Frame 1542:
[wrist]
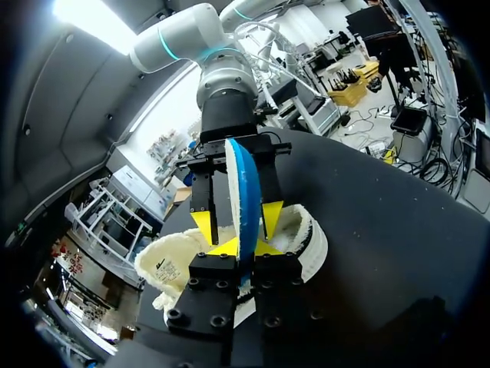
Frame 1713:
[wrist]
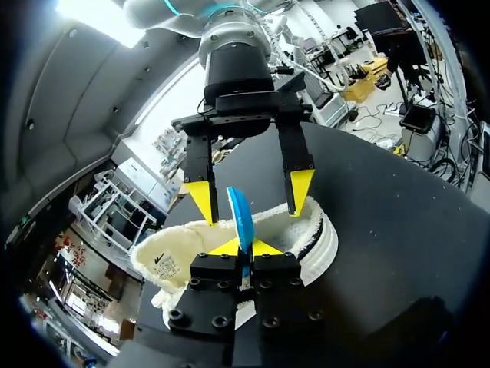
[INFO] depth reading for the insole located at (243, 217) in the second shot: 0.3 ft.
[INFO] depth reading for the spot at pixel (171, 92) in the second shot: 12.4 ft.
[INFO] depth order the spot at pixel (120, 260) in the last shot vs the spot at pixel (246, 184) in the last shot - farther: The spot at pixel (120, 260) in the last shot.
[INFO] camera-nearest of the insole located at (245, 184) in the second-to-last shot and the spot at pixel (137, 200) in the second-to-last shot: The insole located at (245, 184) in the second-to-last shot.
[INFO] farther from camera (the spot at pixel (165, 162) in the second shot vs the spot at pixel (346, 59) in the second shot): The spot at pixel (165, 162) in the second shot.
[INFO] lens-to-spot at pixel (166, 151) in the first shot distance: 14.6 ft.
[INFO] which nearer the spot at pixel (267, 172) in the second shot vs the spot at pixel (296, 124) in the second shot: The spot at pixel (296, 124) in the second shot.
